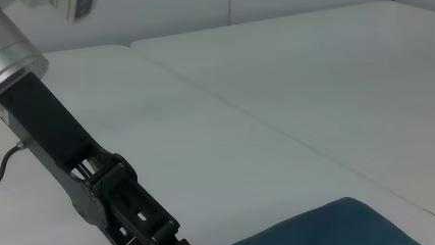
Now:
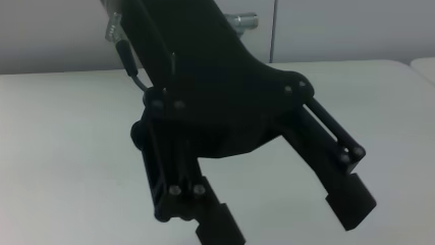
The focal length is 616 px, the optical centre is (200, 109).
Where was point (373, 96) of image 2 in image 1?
[98, 73]
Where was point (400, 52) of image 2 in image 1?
[121, 37]
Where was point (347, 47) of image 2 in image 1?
[73, 37]
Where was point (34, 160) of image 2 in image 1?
out of view
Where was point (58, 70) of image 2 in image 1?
out of view
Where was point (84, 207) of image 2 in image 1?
out of view
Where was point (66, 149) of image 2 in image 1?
out of view
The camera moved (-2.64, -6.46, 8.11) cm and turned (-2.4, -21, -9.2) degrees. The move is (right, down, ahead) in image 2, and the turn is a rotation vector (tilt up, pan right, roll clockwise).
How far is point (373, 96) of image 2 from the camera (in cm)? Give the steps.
Match in image 1: (98, 73)
Lens distortion: small
With the camera's turn undone = (98, 73) rotated by (2.4, 21, 9.2) degrees = (335, 49)
Parallax in y = 49 - 96 = -47 px
Pixels from centre = 49 - 109 = -60 px
Depth = (focal length × move down - pixels from centre × move ahead) / parallax = (616 × (-6.46) - (-60) × 8.11) / (-47) = (-3979.36 - (-486.6)) / (-47) = -3492.76 / (-47) = 74.3 cm
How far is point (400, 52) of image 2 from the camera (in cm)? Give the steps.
Match in image 1: (121, 37)
Lens distortion: small
With the camera's turn undone = (121, 37) rotated by (2.4, 21, 9.2) degrees = (365, 15)
Parallax in y = 15 - 52 = -37 px
Pixels from centre = 15 - 109 = -94 px
Depth = (focal length × move down - pixels from centre × move ahead) / parallax = (616 × (-6.46) - (-94) × 8.11) / (-37) = (-3979.36 - (-762.34)) / (-37) = -3217.02 / (-37) = 86.9 cm
